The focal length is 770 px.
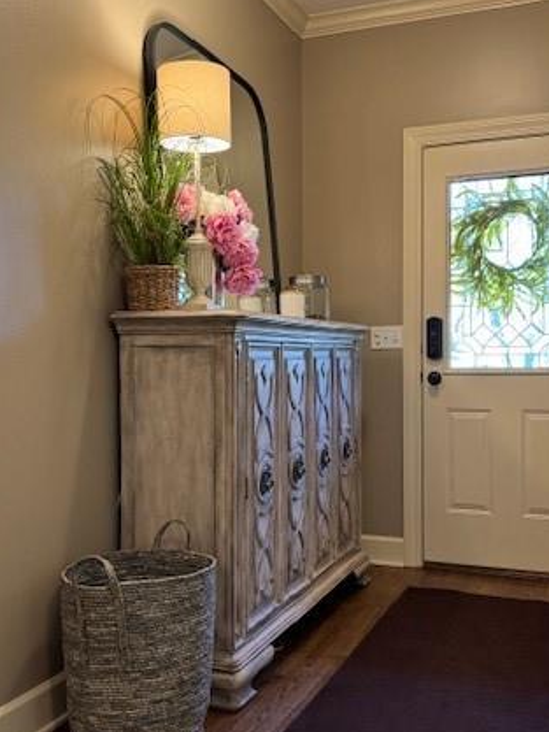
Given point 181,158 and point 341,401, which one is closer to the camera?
point 181,158

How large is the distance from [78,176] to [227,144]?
20.7 inches

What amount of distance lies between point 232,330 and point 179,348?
18cm

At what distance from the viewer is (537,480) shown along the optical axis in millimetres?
3303

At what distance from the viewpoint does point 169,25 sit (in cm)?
261

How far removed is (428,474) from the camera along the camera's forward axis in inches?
138

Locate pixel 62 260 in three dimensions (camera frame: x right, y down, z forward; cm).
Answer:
(-57, -28, 212)

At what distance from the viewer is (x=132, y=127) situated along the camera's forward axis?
96.0 inches

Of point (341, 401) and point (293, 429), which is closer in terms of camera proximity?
point (293, 429)

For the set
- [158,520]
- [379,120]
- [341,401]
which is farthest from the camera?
[379,120]

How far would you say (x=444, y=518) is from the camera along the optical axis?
11.4 ft

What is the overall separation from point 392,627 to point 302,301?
1.30m

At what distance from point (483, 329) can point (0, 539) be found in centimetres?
225

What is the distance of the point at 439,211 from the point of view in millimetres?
3469

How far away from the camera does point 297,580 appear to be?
102 inches

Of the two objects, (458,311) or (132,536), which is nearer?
(132,536)

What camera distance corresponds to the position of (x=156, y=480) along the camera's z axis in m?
2.23

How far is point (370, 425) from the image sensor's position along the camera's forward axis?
361cm

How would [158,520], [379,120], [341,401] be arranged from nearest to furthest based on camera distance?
[158,520] < [341,401] < [379,120]

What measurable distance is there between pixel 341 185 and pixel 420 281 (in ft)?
2.02

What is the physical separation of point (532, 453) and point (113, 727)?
218 cm

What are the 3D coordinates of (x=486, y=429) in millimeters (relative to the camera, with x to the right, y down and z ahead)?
(949, 282, 3393)

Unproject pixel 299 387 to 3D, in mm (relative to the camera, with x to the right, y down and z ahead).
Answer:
(85, 72, 2612)
